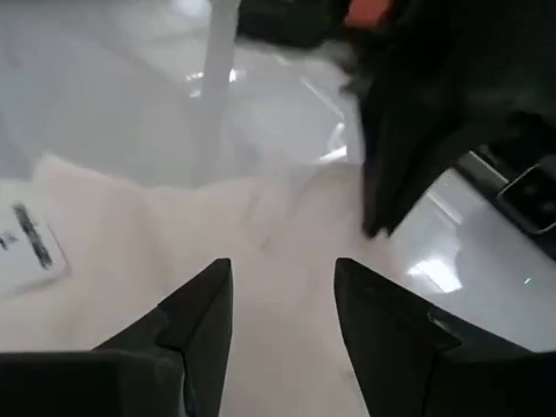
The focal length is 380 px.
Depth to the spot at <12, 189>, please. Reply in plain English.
About 0.214 meters from the camera.
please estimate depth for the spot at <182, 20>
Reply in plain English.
Approximately 0.382 meters.
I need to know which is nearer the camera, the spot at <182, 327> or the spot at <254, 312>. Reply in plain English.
The spot at <182, 327>, I think.
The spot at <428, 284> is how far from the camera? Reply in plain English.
Maybe 0.275 meters.
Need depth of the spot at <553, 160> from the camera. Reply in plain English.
0.296 meters or so.
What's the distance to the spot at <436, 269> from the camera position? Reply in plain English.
Looks like 0.286 meters.
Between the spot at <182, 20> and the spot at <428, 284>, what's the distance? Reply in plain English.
Close to 0.341 meters.
